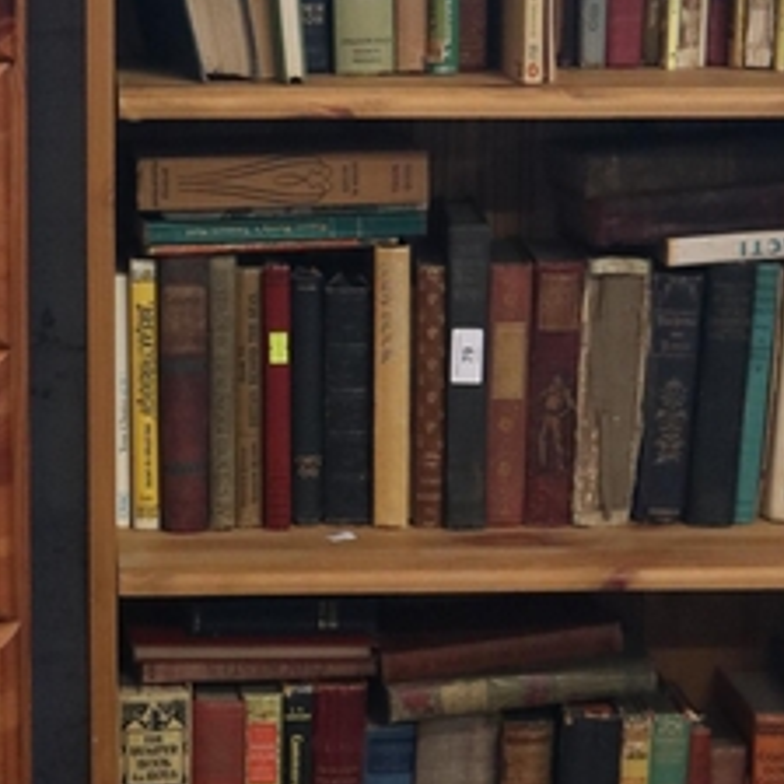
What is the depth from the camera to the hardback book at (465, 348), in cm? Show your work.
Edges: (469, 207), (465, 528)
True size across the view ~ 28.1 cm
Apparent size = sqrt((469 - 465)**2 + (528 - 207)**2) = 321 px
Focal length ~ 2690 px
Distance from the camera = focal length * true size / apparent size = 2690 * 28.1 / 321 = 235.5 cm
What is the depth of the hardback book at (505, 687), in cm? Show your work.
Edges: (386, 706), (655, 673)
True size across the view ~ 24.2 cm
Apparent size = sqrt((655 - 386)**2 + (706 - 673)**2) = 271 px
Distance from the camera = focal length * true size / apparent size = 2690 * 24.2 / 271 = 240.2 cm
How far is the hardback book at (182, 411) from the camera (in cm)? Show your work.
Edges: (184, 256), (184, 533)
True size across the view ~ 24.0 cm
Apparent size = 533 - 256 = 277 px
Distance from the camera = focal length * true size / apparent size = 2690 * 24.0 / 277 = 233.1 cm
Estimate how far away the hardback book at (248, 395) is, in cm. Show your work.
Edges: (249, 265), (248, 528)
True size across the view ~ 23.0 cm
Apparent size = sqrt((249 - 248)**2 + (528 - 265)**2) = 263 px
Distance from the camera = focal length * true size / apparent size = 2690 * 23.0 / 263 = 235.2 cm
